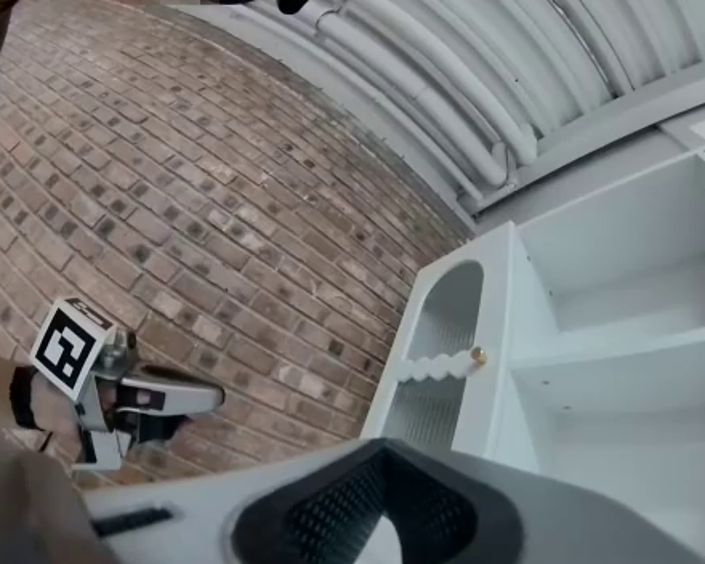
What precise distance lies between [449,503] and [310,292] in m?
0.60

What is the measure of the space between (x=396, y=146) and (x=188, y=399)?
47.47 inches

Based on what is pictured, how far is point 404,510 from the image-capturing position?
0.07 m

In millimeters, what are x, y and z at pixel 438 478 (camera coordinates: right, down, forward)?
(27, 65, 61)

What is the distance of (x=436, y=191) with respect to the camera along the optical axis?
3.678ft

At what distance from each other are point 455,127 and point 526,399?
965 mm

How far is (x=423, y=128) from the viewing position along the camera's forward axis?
3.841 ft

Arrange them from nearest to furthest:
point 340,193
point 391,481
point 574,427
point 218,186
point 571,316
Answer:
1. point 391,481
2. point 574,427
3. point 571,316
4. point 218,186
5. point 340,193

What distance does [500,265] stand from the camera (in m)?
0.39

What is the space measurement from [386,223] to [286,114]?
0.54 m

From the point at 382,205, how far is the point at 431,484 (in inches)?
35.29

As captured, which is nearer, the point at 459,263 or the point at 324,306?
the point at 459,263

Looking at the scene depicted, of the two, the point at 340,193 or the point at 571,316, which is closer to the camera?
the point at 571,316

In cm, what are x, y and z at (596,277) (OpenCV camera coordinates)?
(54.9, -3.4, 38.9)

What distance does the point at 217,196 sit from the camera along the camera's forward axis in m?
0.60

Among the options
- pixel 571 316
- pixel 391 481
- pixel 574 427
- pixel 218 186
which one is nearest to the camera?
pixel 391 481

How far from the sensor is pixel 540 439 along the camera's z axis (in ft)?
0.86

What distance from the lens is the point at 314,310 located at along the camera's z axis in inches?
24.67

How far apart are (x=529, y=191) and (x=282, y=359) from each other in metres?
1.30

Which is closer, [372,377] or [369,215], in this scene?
[372,377]

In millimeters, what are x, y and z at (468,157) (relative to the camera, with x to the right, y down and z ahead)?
(454, -529, 891)

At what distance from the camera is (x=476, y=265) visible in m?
0.47

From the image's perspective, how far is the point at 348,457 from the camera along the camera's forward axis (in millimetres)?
84
